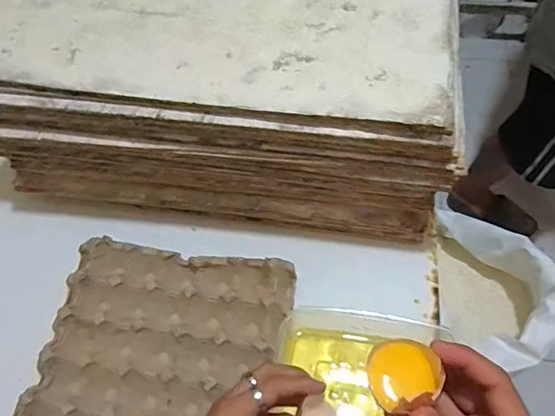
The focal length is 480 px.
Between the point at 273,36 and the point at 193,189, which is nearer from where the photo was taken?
the point at 273,36

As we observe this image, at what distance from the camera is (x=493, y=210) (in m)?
1.49

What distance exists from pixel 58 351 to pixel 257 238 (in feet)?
0.96

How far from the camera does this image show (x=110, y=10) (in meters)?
0.59

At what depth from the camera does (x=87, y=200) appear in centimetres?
72.8

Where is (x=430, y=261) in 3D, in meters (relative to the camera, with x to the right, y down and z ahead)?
(0.206, 0.071, 0.635)

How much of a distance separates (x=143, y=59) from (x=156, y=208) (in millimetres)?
237

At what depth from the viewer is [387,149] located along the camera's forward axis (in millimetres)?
493

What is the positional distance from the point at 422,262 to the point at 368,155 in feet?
0.68

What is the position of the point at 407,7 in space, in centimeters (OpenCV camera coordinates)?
(15.2, -23.5, 54.4)

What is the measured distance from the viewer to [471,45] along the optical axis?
81.69 inches

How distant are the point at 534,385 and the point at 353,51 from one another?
113.5 centimetres

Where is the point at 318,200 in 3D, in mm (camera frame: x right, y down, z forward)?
(55, -10, 623)

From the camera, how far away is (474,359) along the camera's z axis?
10.71 inches

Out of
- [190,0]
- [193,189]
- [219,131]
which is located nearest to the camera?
[219,131]

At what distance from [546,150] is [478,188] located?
44.8 cm

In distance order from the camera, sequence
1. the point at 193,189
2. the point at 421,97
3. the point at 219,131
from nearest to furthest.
the point at 421,97
the point at 219,131
the point at 193,189

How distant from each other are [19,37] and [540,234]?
152.0 cm

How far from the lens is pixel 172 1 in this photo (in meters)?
0.59

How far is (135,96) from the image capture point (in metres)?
0.51

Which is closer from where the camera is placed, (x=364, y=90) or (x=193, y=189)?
(x=364, y=90)

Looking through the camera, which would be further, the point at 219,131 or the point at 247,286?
the point at 247,286

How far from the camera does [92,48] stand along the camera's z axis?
0.56 metres
